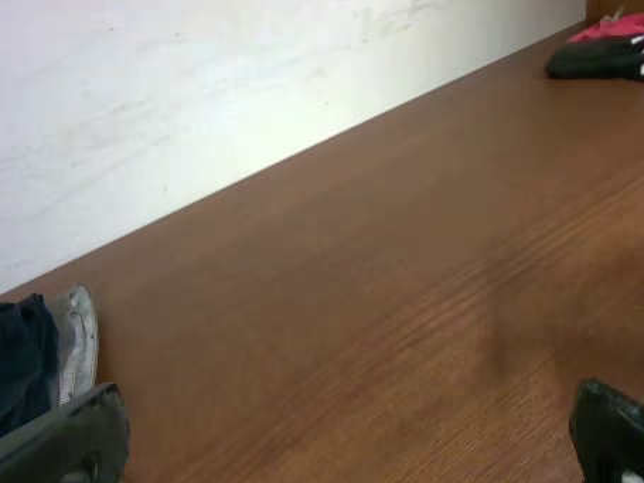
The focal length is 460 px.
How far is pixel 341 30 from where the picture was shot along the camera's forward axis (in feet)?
2.14

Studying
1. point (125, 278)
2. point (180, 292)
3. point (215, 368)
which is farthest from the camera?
point (125, 278)

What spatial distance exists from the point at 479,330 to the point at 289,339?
146 mm

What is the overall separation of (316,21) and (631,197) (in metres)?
0.45

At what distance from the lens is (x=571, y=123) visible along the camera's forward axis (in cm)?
54.3

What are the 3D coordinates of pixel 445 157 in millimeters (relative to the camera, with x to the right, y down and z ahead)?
(151, -102, 554)

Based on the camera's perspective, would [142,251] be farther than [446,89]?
No

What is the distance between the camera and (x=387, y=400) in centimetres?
29.7

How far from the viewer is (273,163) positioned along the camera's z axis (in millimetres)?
676

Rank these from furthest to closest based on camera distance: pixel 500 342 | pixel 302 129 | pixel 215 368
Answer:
pixel 302 129, pixel 215 368, pixel 500 342

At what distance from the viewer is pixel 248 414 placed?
12.53 inches

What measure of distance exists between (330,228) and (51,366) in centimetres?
27.2

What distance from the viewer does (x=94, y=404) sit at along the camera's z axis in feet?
0.29

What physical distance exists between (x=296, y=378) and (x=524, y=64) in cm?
69.5

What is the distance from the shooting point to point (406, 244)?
0.43 meters

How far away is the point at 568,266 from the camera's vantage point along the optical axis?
1.145 ft

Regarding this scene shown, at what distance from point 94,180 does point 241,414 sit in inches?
15.10

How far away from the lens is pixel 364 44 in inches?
26.65

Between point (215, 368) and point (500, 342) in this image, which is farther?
point (215, 368)

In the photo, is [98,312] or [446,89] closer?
[98,312]

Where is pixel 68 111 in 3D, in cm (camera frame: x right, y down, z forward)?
(-28.3, -14.6, 53.2)

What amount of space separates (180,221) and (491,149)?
40.0 centimetres

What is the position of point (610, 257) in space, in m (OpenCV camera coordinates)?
(0.227, 0.012, 0.345)
